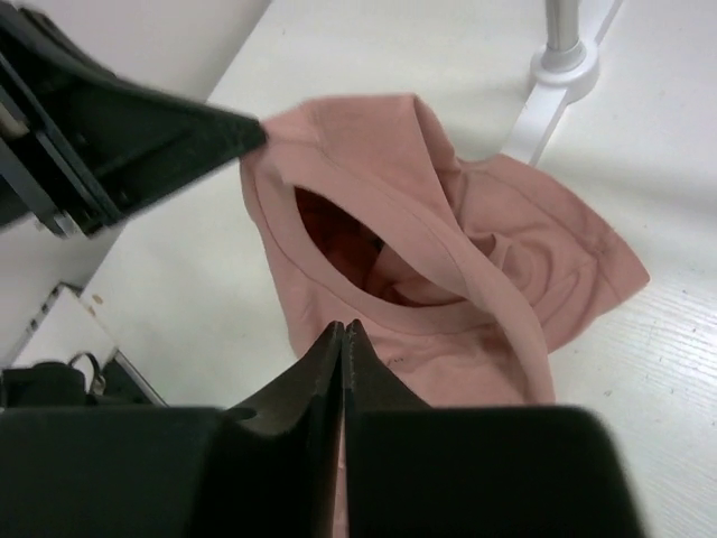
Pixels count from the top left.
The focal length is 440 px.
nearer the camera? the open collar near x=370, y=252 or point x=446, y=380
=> point x=446, y=380
